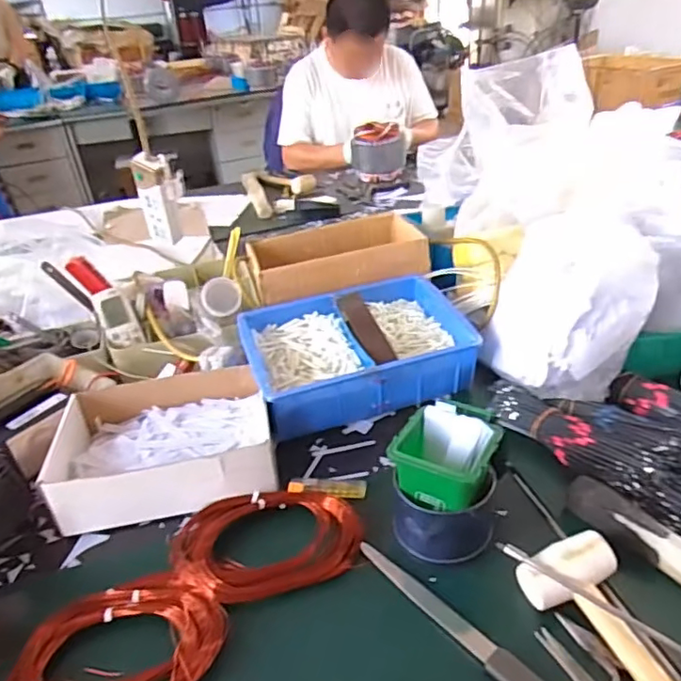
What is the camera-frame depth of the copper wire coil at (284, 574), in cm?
58.5
